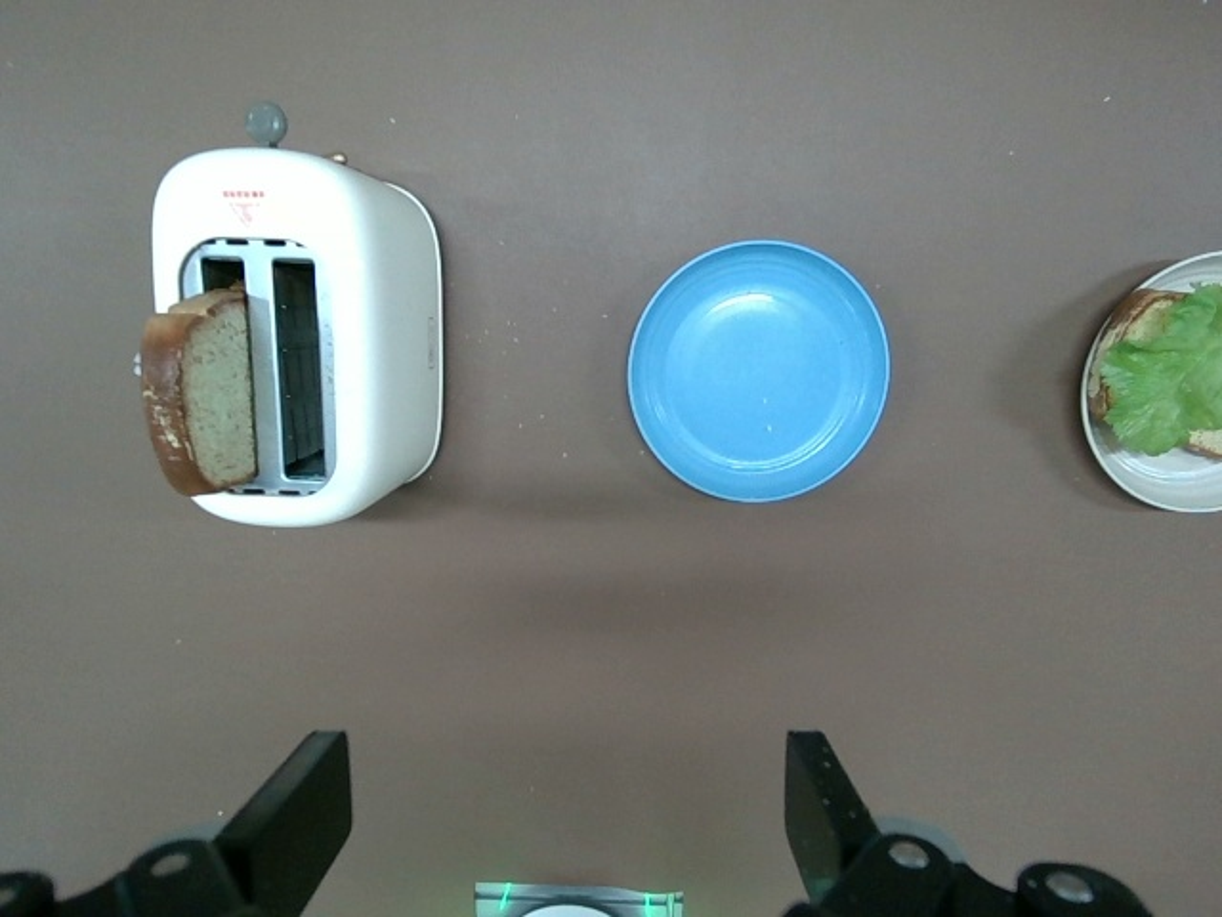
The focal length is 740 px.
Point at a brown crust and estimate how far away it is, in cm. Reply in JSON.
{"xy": [167, 333], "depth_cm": 36.7}
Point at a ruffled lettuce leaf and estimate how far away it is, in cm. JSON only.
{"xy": [1165, 381], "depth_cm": 52.5}
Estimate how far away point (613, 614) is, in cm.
63.1
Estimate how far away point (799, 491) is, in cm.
58.4
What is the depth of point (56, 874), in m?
0.701
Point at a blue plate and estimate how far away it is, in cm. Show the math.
Location: (757, 358)
Opposite edges: (758, 241), (758, 501)
Apparent size = 501 - 241 = 260 px
Real size ≈ 19.9 cm
Depth = focal length * real size / apparent size = 740 * 19.9 / 260 = 56.6 cm
